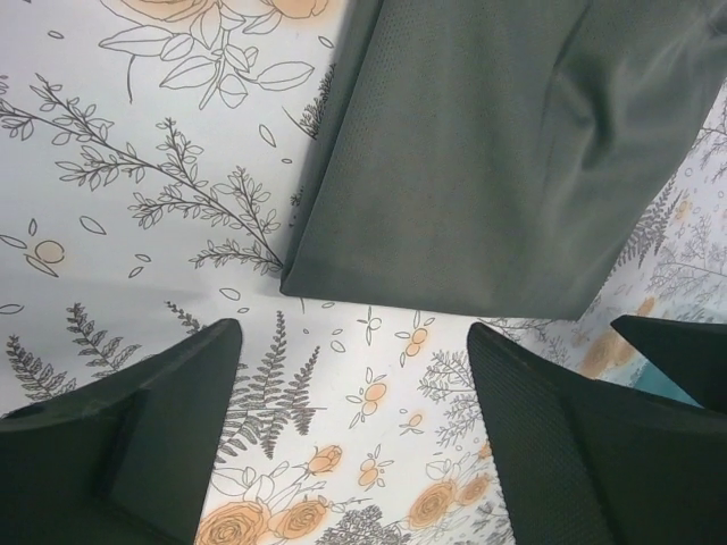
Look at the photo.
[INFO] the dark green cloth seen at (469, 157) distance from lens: 20.0 cm
